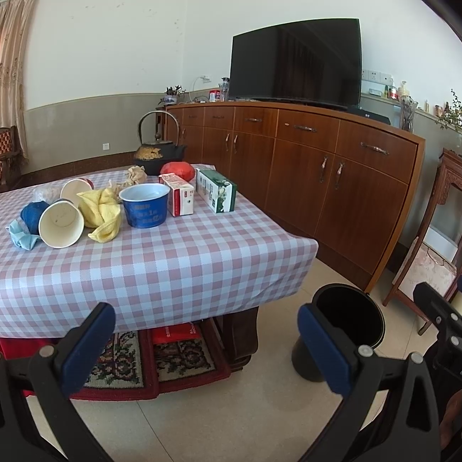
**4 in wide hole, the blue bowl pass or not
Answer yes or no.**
Yes

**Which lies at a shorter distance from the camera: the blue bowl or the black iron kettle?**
The blue bowl

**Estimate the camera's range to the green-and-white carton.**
14.7 in

